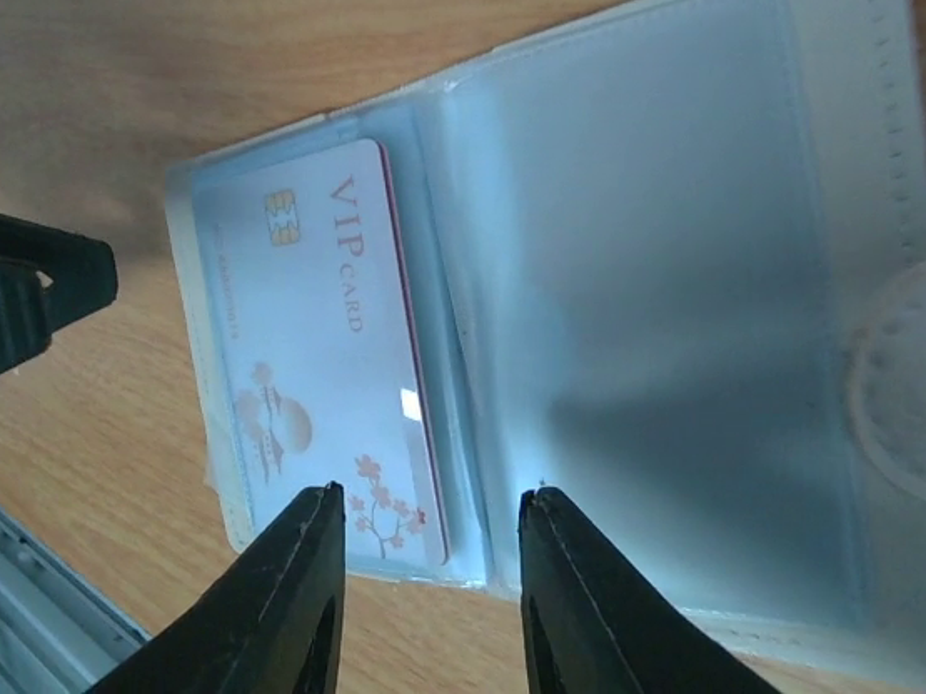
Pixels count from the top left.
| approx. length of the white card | 8.6 centimeters |
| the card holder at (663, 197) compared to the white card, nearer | the card holder |
